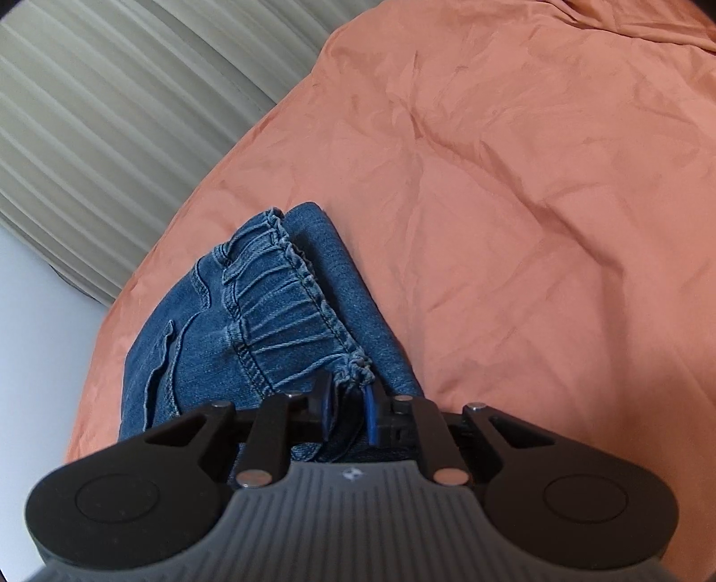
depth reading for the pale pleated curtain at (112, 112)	906mm
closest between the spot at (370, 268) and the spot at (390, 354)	The spot at (390, 354)
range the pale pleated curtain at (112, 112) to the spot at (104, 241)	582mm
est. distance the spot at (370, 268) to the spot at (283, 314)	58mm
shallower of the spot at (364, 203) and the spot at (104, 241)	The spot at (364, 203)
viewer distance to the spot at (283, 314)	169mm
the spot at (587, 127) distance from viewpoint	132mm
